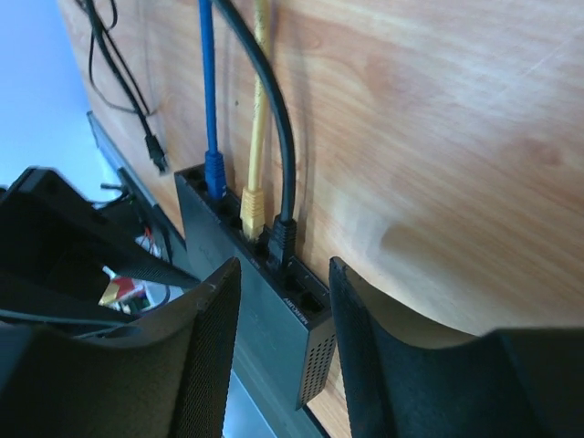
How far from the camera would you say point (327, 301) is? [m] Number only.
0.181
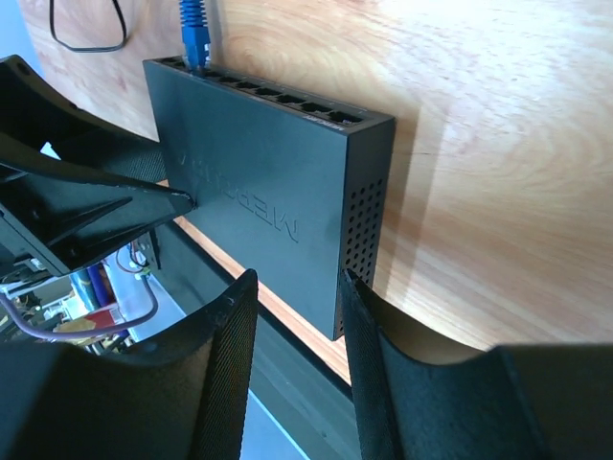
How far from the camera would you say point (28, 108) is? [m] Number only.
0.219
